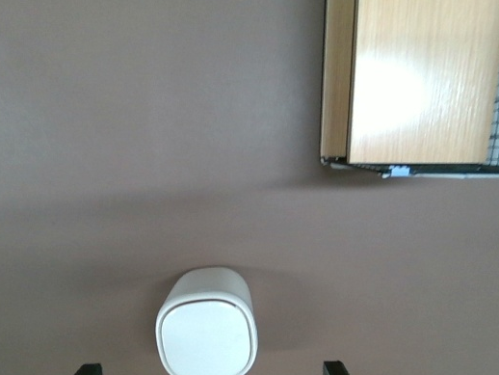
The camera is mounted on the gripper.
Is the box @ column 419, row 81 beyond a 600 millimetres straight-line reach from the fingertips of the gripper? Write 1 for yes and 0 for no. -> 0
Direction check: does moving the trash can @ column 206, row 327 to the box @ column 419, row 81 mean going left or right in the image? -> Right.
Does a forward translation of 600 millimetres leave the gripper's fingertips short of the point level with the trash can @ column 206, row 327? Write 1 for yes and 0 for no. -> 0
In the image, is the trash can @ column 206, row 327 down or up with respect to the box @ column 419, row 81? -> Down.
